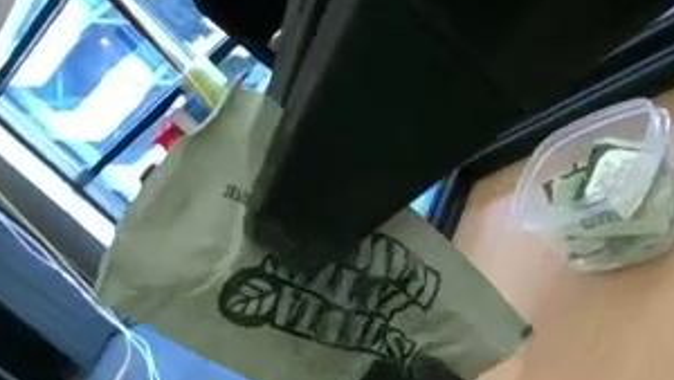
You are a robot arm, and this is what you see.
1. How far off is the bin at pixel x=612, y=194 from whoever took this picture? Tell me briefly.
I'd say 38.6 centimeters.
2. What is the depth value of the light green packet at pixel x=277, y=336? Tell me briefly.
11.2 centimeters from the camera.
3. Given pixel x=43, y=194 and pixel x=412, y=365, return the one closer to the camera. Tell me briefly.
It looks like pixel x=412, y=365 is nearer.
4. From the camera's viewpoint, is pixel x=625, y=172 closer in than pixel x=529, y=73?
No
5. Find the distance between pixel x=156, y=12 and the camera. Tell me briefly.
Pixel x=156, y=12 sits about 383.3 centimeters away.
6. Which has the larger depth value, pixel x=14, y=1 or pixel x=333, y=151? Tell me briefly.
The more distant is pixel x=14, y=1.
